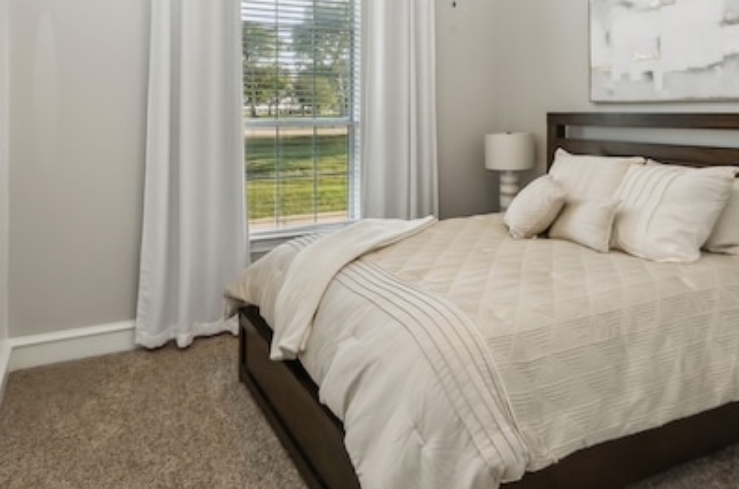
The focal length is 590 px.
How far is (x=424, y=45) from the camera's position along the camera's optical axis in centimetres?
371

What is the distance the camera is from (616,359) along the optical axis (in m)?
1.83

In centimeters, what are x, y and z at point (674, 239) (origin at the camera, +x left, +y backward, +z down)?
(-122, -242, -3)

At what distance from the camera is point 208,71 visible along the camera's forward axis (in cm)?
314

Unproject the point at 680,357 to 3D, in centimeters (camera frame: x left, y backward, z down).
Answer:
(-98, -196, 35)

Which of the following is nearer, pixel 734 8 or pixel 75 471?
pixel 75 471

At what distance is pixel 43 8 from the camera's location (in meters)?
2.83

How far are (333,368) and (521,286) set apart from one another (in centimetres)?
69

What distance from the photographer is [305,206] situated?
3751 mm

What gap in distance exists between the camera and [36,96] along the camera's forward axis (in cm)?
289

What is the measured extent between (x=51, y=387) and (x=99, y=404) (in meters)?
0.35

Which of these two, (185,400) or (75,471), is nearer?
(75,471)

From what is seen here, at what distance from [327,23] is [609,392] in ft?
8.93

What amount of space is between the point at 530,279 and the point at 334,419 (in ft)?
2.69

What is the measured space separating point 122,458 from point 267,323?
719 mm

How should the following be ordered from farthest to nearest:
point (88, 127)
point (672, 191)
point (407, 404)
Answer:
point (88, 127) > point (672, 191) > point (407, 404)

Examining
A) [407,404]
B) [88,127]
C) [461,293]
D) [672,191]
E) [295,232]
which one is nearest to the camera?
[407,404]

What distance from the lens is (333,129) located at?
3758 mm

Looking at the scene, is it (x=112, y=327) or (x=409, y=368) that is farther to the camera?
(x=112, y=327)

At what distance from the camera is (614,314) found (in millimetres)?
1881

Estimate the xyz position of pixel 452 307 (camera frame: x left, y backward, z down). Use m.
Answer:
(-0.24, -1.77, 0.18)

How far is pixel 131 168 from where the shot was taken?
125 inches

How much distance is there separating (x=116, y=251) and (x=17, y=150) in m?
0.72
